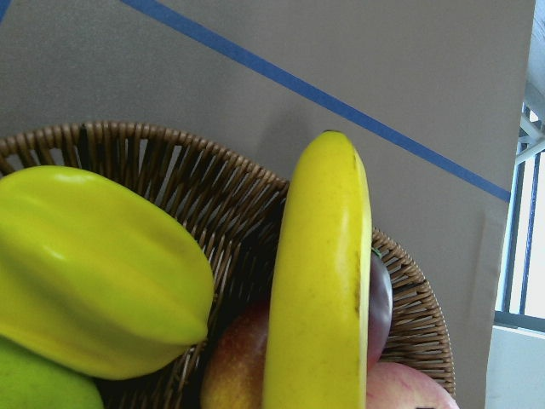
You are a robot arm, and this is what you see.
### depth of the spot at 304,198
Approx. 6.6 in

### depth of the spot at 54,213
Approx. 5.3 in

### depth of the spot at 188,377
Approx. 8.1 in

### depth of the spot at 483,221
Approx. 13.5 in

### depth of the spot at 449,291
Approx. 12.5 in

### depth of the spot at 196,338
Approx. 6.5 in

